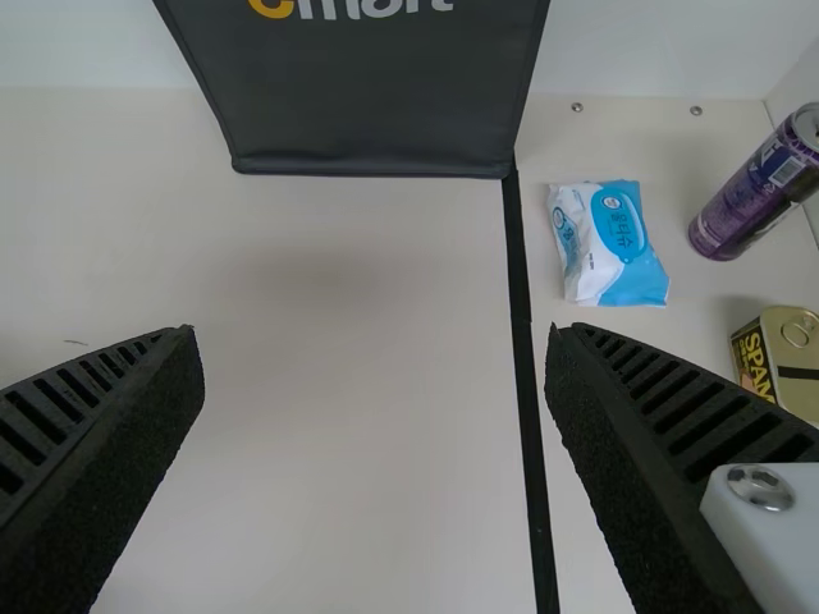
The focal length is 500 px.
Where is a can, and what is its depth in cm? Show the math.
Position in the image: (777, 178)
Edge pixels: (745, 165), (792, 208)
Size in pixels = √((792 - 745)² + (208 - 165)²) = 64 px
Real size ≈ 5.2 cm
Distance from the camera = focal length × real size / size in pixels = 500 × 5.2 / 64 = 40.6 cm
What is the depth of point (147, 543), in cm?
38.5
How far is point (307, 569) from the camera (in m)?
0.38
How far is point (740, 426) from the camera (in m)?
0.07
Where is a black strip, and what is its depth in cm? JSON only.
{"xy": [525, 371], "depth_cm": 44.9}
